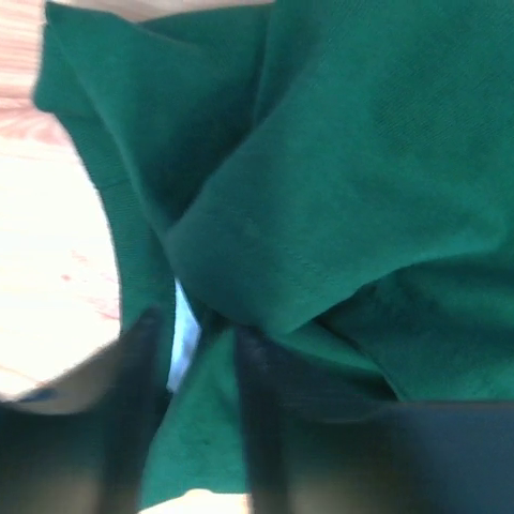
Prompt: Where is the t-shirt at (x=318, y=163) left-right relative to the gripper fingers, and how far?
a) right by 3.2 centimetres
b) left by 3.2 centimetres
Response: a

